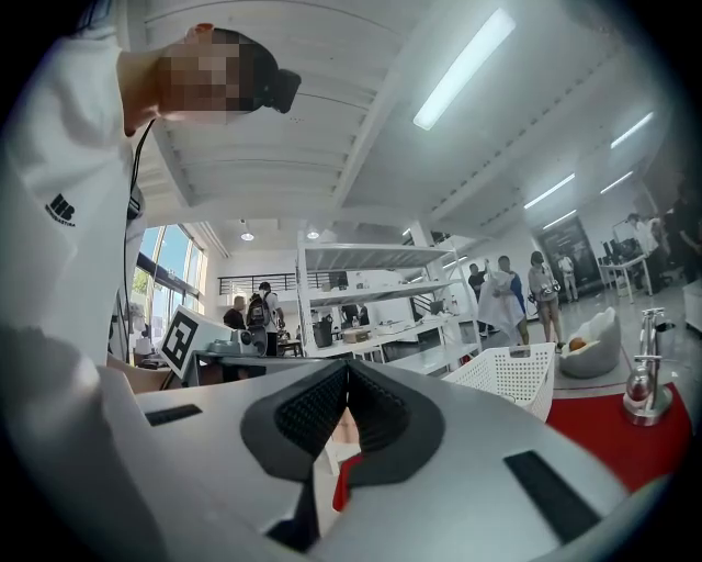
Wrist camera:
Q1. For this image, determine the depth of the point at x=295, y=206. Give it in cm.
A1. 210.4 cm

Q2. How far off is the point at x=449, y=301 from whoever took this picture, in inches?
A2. 75.5 in

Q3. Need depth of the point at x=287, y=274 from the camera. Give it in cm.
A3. 775.8 cm

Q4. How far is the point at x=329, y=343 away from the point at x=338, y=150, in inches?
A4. 79.9 in

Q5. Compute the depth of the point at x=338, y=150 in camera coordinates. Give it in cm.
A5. 159.9 cm

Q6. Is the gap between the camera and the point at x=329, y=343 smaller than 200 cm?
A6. Yes

